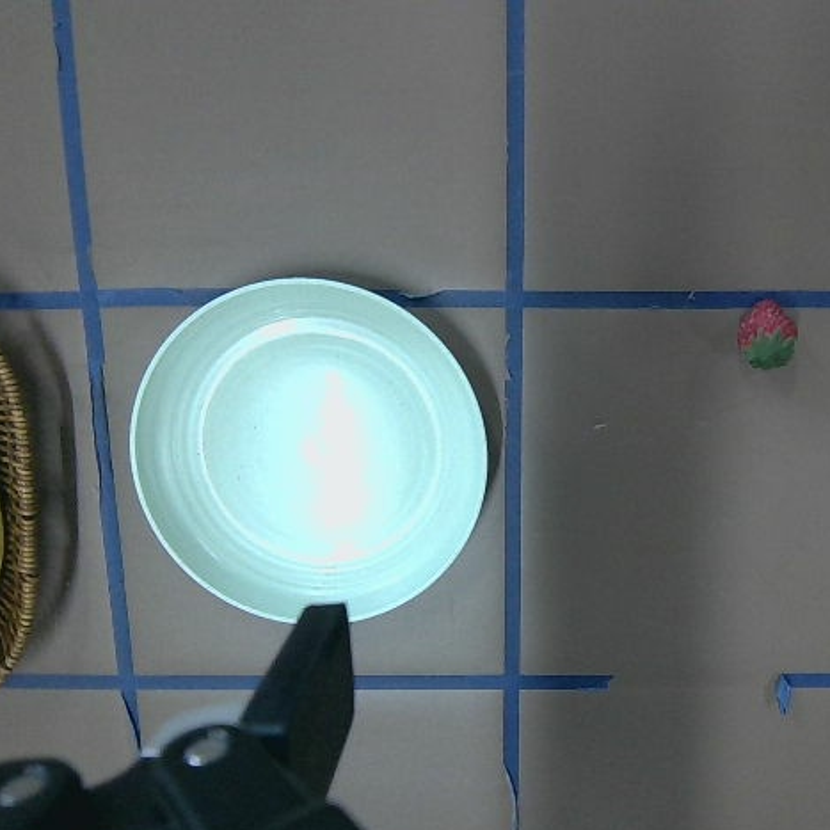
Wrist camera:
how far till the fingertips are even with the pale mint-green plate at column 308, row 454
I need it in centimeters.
Around 30.8 centimeters
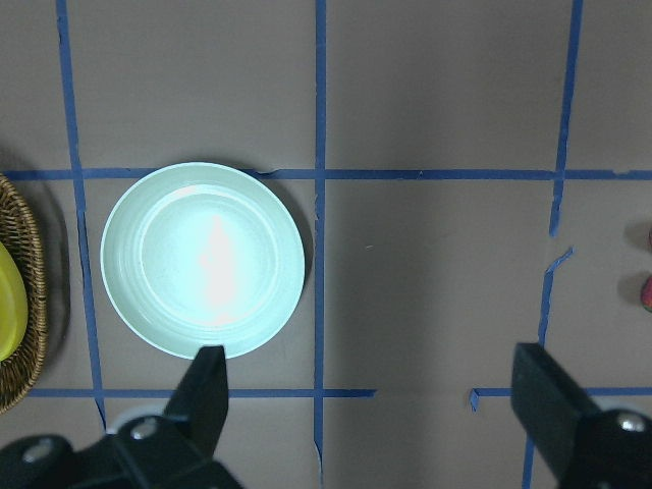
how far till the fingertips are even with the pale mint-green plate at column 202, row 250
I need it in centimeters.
Around 31.0 centimeters
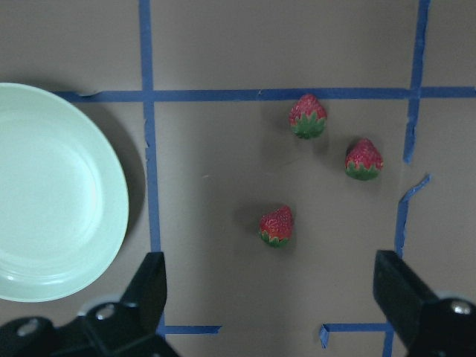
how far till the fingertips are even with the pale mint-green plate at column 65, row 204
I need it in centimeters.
Around 15.5 centimeters
